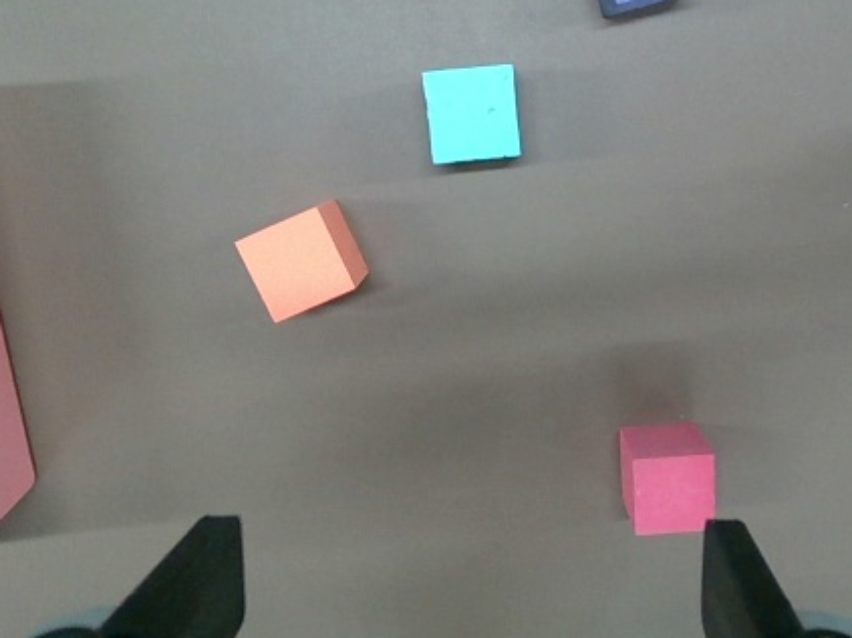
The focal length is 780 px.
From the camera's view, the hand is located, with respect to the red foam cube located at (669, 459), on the left.
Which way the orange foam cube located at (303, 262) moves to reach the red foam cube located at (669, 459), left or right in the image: right.
